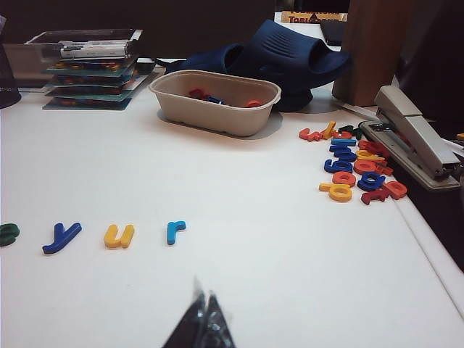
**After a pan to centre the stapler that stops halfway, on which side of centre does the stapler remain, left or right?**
right

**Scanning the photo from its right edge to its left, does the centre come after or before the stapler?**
after

